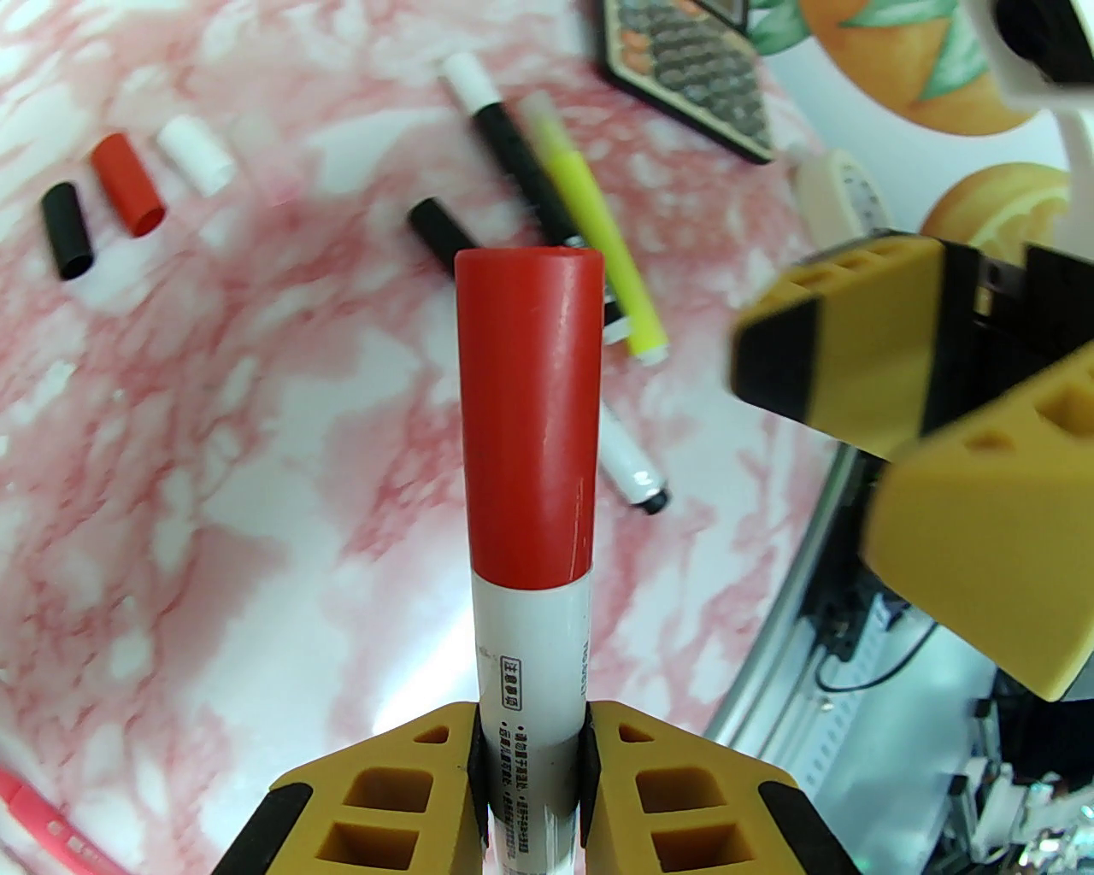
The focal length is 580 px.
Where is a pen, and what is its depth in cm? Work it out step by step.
Location: (530, 650)
Opposite edges: (471, 561), (591, 561)
Span in pixels = 591 - 471 = 120 px
Actual span ~ 1.4 cm
Depth = focal length * actual span / span in pixels = 580 * 1.4 / 120 = 6.8 cm
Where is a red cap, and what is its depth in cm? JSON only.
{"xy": [526, 410], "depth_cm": 5.9}
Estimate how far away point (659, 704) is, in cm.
22.4
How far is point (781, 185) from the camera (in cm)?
34.9
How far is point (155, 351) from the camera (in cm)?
14.5
